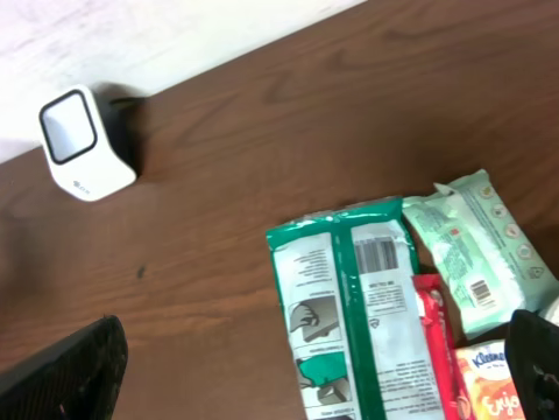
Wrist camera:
between pixel x=424, y=106 and pixel x=372, y=244 which is further from camera
a. pixel x=372, y=244
b. pixel x=424, y=106
b
Of pixel x=280, y=355 and pixel x=99, y=378, which one is farther from the camera?
a. pixel x=280, y=355
b. pixel x=99, y=378
a
Check: pixel x=268, y=184 nearer than 35 inches to camera?
a. Yes
b. No
a
What depth does the camera see pixel x=252, y=249 at?
a. 8.0 inches
b. 16.5 inches
b
What is the true 3D distance from pixel x=252, y=249 to pixel x=99, y=378?
a. 13.0 inches
b. 25.1 inches
a
